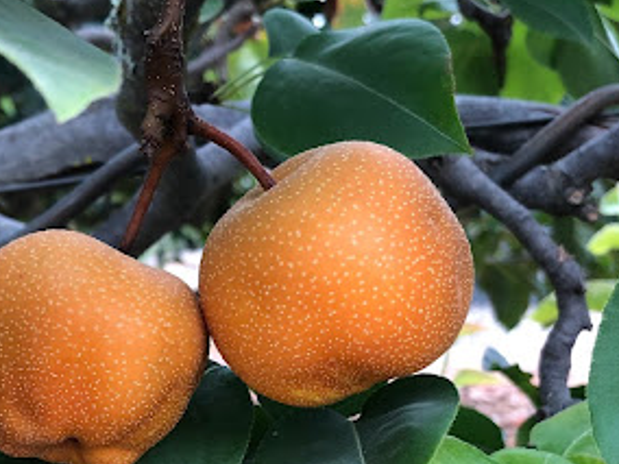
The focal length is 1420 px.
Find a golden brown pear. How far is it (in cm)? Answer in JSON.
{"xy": [336, 275], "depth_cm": 38.0}
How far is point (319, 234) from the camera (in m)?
0.380
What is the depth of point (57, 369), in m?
0.376
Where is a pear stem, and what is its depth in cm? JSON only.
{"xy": [173, 88], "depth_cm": 38.3}
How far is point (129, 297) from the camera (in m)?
0.385
